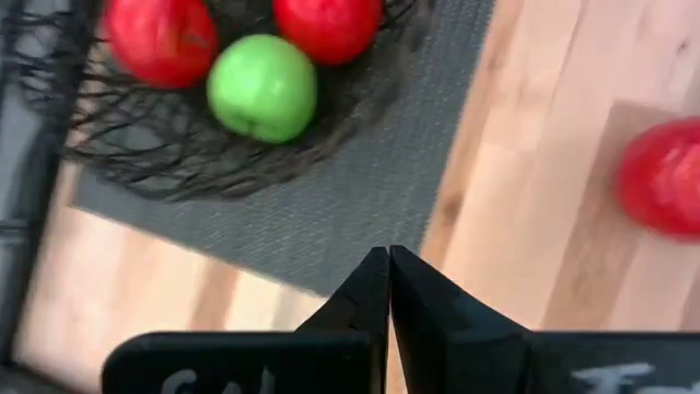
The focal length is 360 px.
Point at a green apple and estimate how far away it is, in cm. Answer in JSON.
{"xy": [260, 85], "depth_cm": 24.4}
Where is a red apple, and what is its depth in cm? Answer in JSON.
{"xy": [329, 26], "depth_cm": 23.8}
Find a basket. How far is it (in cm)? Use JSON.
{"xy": [151, 141], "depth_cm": 33.3}
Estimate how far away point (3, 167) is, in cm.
38.0
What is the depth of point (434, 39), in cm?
30.3
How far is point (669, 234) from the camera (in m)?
0.22
